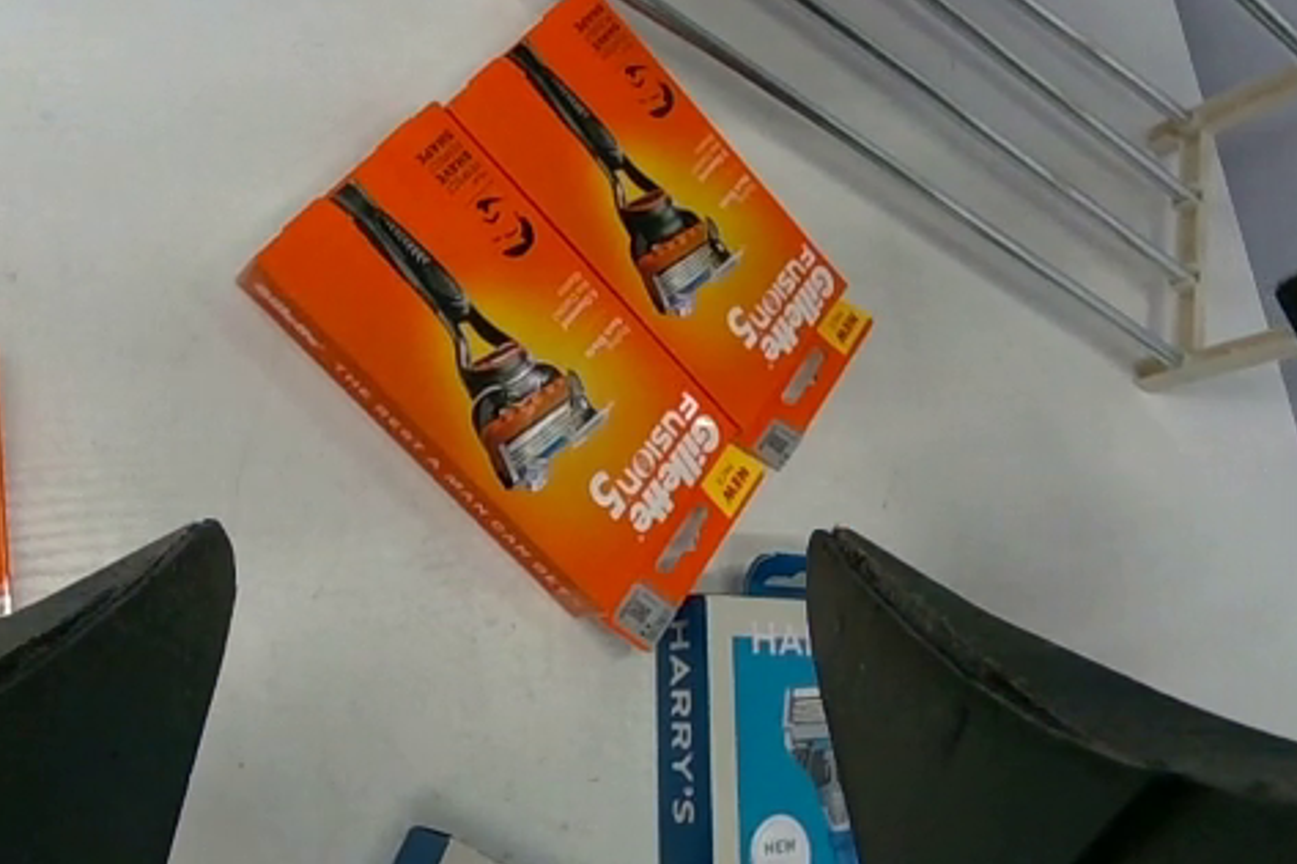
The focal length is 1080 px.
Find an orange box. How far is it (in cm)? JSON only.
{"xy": [579, 113], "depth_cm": 43.1}
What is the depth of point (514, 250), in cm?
40.1
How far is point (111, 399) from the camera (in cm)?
34.4
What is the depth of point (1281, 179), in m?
0.755
